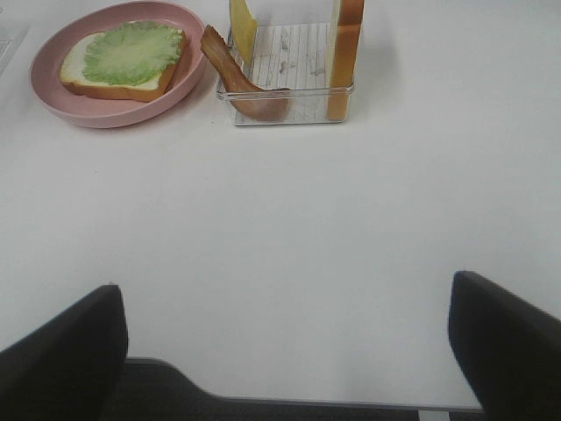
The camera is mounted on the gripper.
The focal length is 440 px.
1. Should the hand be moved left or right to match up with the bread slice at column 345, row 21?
right
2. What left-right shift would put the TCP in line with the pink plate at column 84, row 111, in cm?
left 20.8 centimeters
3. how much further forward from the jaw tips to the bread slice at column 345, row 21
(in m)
0.280 meters
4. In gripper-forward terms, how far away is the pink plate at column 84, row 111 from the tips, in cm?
39.0 centimeters
